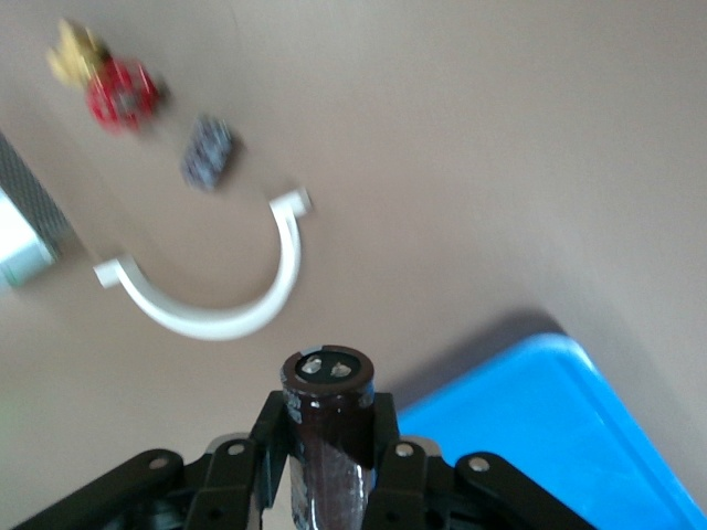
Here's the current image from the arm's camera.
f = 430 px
Between the upright capacitor near (327, 425) and the spot at (530, 204), the one that comes first in depth is the upright capacitor near (327, 425).
In camera coordinates, the spot at (207, 87) has a depth of 33.2 centimetres.
Along the camera's viewing axis, the spot at (206, 251) is 38.1 centimetres out.
The distance from the spot at (207, 87) to the upright capacitor near (327, 425) is 29.8 centimetres.
The vector from the spot at (187, 458) to the spot at (530, 204) has a length of 43.8 centimetres.
In this image, the depth of the spot at (509, 301) is roughly 37.5 centimetres.
The spot at (206, 251) and the spot at (175, 242) sit about 2.9 centimetres from each other.
Of the spot at (175, 242) and the spot at (187, 458), the one in front from the camera's view is the spot at (175, 242).
